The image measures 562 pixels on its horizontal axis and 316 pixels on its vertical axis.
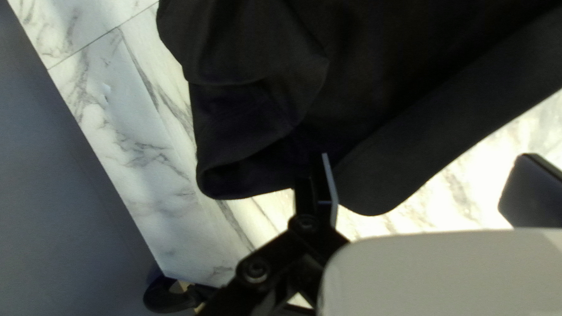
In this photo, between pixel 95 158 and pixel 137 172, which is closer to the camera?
pixel 137 172

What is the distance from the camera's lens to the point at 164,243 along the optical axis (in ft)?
1.369

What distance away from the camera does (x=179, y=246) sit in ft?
1.315

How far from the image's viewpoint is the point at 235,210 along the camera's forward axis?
12.19 inches

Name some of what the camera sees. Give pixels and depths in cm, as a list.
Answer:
- shirt (252,111): 19.5 cm

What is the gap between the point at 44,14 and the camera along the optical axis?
314 millimetres

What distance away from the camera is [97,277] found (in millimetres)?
416

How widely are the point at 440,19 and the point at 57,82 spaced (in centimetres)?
39.5

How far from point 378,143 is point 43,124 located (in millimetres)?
396

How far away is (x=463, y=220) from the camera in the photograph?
197 millimetres

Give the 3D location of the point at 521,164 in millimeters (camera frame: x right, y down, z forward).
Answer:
(102, -1, 135)

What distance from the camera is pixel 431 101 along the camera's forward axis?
6.54 inches

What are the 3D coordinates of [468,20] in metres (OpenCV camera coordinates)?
(0.090, -0.070, 0.153)

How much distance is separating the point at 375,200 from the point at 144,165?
27.0 cm

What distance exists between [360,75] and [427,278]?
140 millimetres

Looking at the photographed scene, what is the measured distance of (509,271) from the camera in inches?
2.66

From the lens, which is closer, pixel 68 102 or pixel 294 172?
pixel 294 172
